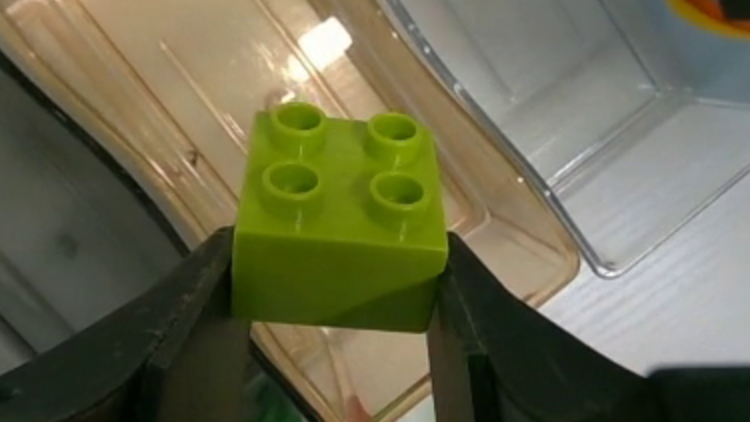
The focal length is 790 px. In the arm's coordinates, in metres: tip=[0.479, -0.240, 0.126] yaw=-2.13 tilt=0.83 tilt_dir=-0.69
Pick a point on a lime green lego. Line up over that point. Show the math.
Lime green lego: pixel (341, 211)
Going straight down, the gripper lands at: (338, 244)
Gap right in the picture ≈ -0.002 m
Gap up in the picture ≈ 0.011 m
Picture right, in the arm's axes = (cos(yaw), sin(yaw)) = (cos(-2.13), sin(-2.13)) = (-0.531, -0.848)
Picture up, in the arm's axes = (-sin(yaw), cos(yaw)) = (0.848, -0.531)
Move = gap right × picture right + gap up × picture up = -0.002 × (-0.531, -0.848) + 0.011 × (0.848, -0.531) = (0.010, -0.004) m
Target = tip + move = (0.479, -0.240) + (0.010, -0.004) = (0.489, -0.244) m
Length of the move = √(0.010² + (-0.004)²) = 0.011 m
Lined up already (within 0.02 m)? 0.011 < 0.02, so yes
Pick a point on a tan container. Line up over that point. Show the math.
Tan container: pixel (107, 7)
Going straight down, the gripper lands at: (338, 244)
Gap right in the picture ≈ -0.060 m
Gap up in the picture ≈ 0.058 m
Picture right, in the arm's axes = (cos(yaw), sin(yaw)) = (cos(-2.13), sin(-2.13)) = (-0.531, -0.848)
Picture up, in the arm's axes = (-sin(yaw), cos(yaw)) = (0.848, -0.531)
Move = gap right × picture right + gap up × picture up = -0.060 × (-0.531, -0.848) + 0.058 × (0.848, -0.531) = (0.081, 0.020) m
Target = tip + move = (0.479, -0.240) + (0.081, 0.020) = (0.560, -0.220) m
Length of the move = √(0.081² + 0.020²) = 0.083 m
Lined up already (within 0.02 m)? 0.083 ≥ 0.02, so no
